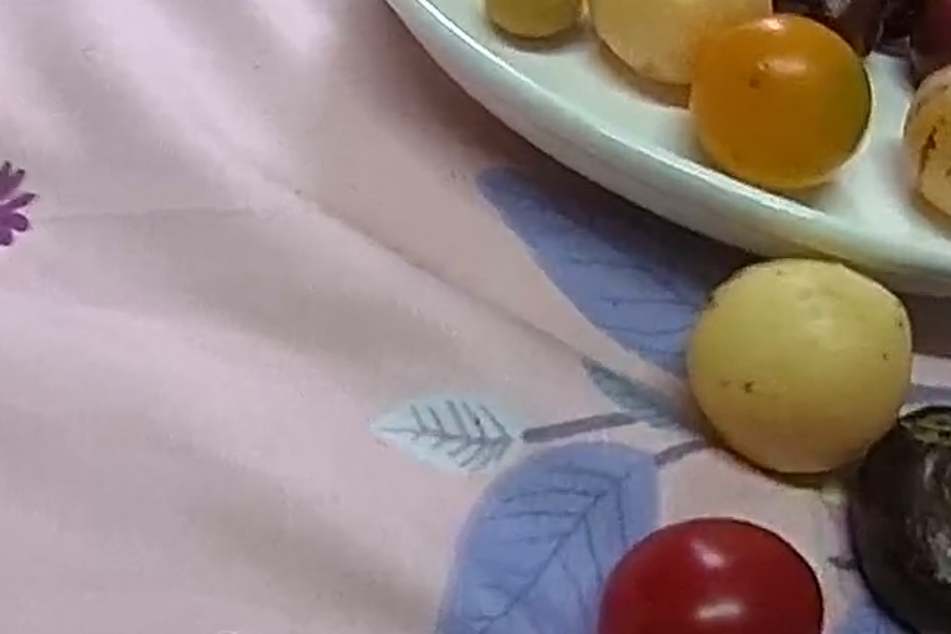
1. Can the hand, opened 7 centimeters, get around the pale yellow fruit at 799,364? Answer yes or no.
yes
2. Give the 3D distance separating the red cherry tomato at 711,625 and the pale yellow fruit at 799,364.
0.046 meters
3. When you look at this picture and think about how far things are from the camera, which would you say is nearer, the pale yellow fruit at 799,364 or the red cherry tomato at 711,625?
the red cherry tomato
